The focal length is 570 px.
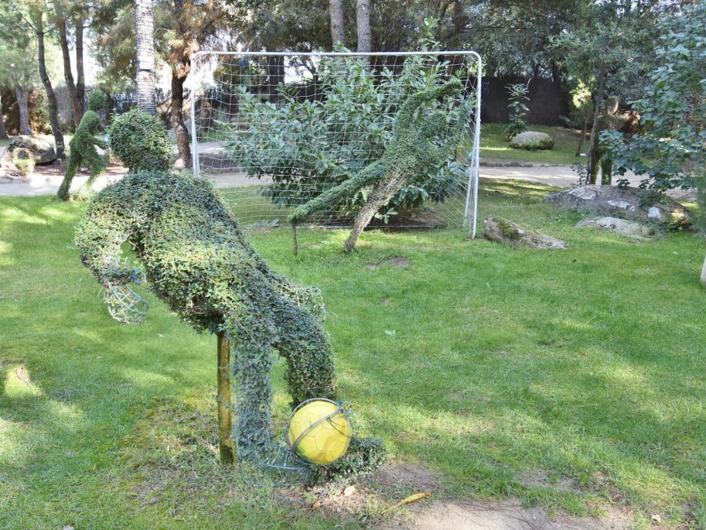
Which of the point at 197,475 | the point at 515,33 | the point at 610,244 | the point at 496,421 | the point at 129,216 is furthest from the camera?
the point at 515,33

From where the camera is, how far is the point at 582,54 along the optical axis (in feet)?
31.8

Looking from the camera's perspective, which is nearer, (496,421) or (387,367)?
(496,421)

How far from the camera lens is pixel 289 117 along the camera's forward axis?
8.43m

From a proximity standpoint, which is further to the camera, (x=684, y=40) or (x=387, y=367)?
(x=684, y=40)

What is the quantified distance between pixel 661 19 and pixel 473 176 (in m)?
3.92

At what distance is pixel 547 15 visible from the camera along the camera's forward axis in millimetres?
11536

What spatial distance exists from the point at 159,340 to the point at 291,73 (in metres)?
7.06

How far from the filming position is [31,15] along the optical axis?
13.1 meters

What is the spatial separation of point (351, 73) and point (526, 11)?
18.0 ft

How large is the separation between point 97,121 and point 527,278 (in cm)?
692

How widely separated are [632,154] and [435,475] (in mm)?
7321

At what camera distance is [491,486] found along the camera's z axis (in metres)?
3.09

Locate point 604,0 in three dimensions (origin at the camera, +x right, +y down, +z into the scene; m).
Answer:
(4.57, -4.80, 10.31)

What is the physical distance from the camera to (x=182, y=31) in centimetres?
1270

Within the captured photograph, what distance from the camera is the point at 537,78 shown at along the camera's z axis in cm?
2322

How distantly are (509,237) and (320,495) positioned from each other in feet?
17.6

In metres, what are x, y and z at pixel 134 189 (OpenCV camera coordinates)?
(-1.01, -0.35, 2.65)

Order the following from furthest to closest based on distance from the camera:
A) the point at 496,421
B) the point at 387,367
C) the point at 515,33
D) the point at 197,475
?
the point at 515,33 > the point at 387,367 > the point at 496,421 > the point at 197,475

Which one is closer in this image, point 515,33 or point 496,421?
point 496,421

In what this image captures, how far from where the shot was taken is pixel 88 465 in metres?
3.24

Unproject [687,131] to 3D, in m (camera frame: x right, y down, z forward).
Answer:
(4.57, -1.82, 7.74)

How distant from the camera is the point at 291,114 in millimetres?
8368
